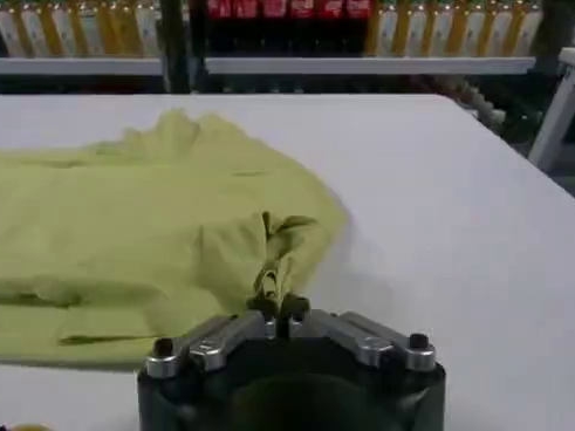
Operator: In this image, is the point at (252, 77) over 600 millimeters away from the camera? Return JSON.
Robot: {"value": true}
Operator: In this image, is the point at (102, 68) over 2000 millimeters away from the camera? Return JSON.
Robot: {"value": false}
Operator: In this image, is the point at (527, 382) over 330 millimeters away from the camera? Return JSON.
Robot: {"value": false}
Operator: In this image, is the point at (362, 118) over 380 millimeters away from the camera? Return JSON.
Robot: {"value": true}
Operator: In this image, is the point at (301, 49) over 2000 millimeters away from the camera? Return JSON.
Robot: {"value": false}
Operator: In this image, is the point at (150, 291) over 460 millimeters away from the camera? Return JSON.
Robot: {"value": false}
